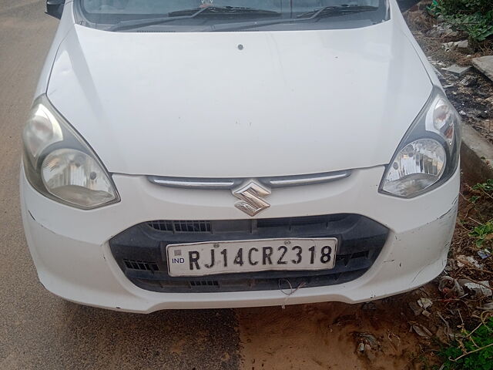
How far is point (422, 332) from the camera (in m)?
2.277
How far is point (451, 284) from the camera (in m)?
2.465
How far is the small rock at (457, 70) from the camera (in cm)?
435.2
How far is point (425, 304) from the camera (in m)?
2.404
